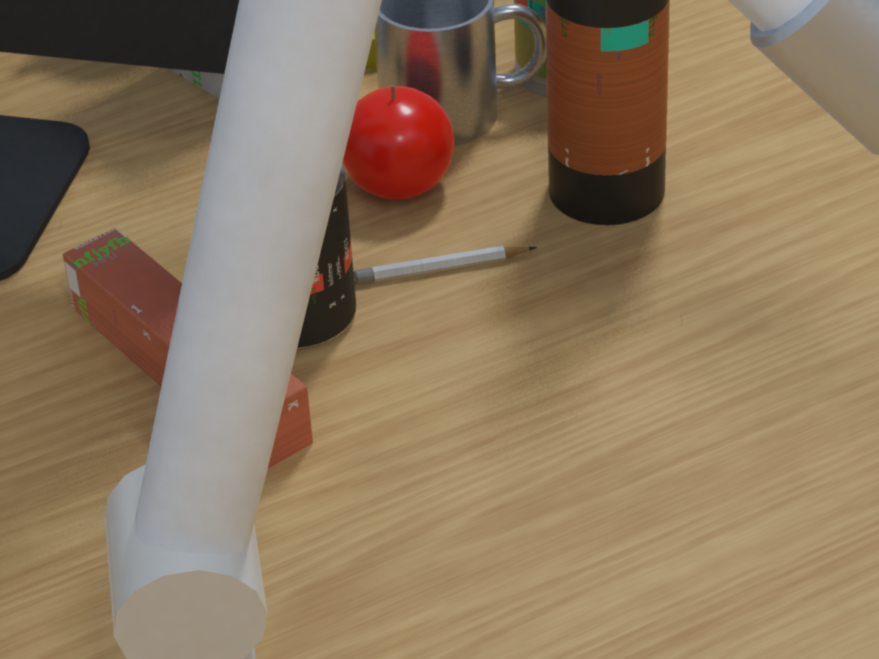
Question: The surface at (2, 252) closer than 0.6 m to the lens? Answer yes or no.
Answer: No.

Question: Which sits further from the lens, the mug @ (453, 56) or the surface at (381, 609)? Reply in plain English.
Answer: The mug @ (453, 56), I'd say.

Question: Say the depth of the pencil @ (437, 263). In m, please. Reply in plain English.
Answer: Somewhere near 1.48 m.

